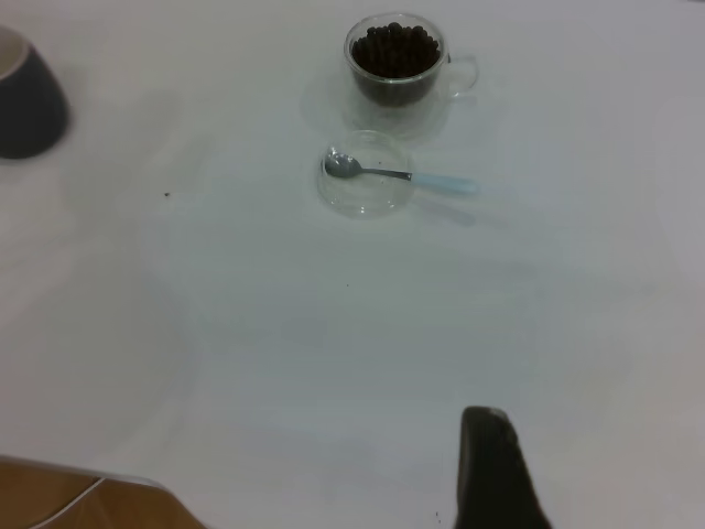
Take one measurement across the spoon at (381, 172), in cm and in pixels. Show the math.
Physical size ≈ 12.7 cm
Endpoints: (324, 159), (465, 193)
Size in the image = √((465 − 324)² + (193 − 159)²) = 145 px
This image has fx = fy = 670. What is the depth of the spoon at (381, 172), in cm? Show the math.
Depth = focal length × physical size ÷ size in the image = 670 × 12.7 ÷ 145 = 58.7 cm
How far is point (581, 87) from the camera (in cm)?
63.2
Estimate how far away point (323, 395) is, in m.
0.485
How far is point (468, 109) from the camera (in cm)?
62.3
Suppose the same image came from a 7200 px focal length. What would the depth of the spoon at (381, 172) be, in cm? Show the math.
Depth = focal length × physical size ÷ size in the image = 7200 × 12.7 ÷ 145 = 630.6 cm
